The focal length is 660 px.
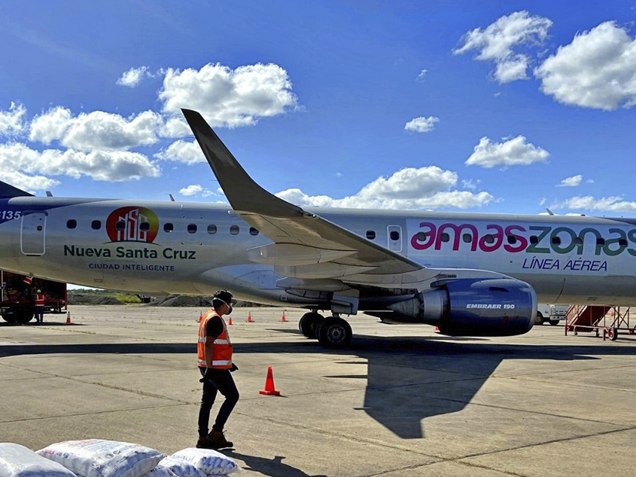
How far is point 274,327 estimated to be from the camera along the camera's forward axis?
80.7ft

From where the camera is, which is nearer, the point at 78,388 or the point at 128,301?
the point at 78,388

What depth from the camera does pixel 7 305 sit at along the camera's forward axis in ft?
90.1

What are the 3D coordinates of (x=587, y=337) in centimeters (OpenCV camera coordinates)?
(920, 340, 2309)

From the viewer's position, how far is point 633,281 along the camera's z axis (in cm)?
1769

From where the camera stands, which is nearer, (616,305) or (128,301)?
(616,305)

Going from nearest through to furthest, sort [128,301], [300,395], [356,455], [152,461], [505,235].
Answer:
[152,461], [356,455], [300,395], [505,235], [128,301]

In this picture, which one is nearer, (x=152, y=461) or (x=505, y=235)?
(x=152, y=461)

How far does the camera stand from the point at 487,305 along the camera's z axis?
14123 millimetres

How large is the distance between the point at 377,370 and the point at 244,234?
5964 millimetres

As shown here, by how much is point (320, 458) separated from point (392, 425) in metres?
1.66

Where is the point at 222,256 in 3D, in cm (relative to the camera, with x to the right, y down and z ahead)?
(-234, 43, 1611)

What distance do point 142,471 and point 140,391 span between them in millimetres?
4719

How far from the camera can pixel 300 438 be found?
246 inches

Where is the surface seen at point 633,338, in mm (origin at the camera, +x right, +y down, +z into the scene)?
(10672, 3400, 22998)

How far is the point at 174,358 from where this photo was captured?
13.1m

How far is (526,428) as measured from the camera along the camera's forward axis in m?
6.93

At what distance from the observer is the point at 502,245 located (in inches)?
669

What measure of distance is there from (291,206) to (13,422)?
580 centimetres

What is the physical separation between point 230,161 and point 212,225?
5.95m

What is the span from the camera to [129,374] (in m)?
10.4

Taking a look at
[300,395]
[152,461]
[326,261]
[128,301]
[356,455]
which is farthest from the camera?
[128,301]

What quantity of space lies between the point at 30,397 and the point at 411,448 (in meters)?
4.89
